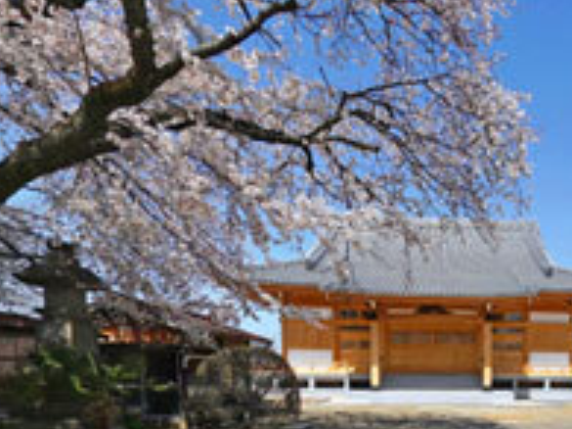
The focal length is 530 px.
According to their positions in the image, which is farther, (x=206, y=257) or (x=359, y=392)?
(x=359, y=392)

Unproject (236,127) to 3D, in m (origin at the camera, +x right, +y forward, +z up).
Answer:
(-0.31, 6.20, 0.93)

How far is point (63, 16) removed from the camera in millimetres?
5714

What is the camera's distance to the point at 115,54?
23.4 feet

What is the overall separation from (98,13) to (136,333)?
5636mm

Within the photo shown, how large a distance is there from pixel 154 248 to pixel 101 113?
3.90m

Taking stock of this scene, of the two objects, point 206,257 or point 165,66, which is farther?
point 206,257

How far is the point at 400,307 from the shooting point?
17654mm

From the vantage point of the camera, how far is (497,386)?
1696 centimetres

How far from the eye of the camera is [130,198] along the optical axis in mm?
7833

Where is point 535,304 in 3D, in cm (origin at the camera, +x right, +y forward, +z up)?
(848, 1624, -307)

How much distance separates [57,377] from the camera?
777cm

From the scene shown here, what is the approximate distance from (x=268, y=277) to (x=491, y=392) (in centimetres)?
788

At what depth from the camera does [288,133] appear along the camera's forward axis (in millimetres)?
6404

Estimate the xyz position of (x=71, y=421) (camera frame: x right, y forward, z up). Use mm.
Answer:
(-2151, 7802, -2449)

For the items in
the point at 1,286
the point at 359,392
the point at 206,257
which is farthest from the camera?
the point at 359,392

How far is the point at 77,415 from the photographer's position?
786cm

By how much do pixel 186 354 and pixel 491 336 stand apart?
33.0 feet

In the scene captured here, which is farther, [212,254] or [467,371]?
[467,371]

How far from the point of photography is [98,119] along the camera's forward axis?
5.08 m

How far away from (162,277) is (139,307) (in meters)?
0.53

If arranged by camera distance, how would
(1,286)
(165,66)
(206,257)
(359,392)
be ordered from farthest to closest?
(359,392), (1,286), (206,257), (165,66)

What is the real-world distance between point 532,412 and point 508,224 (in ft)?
29.8
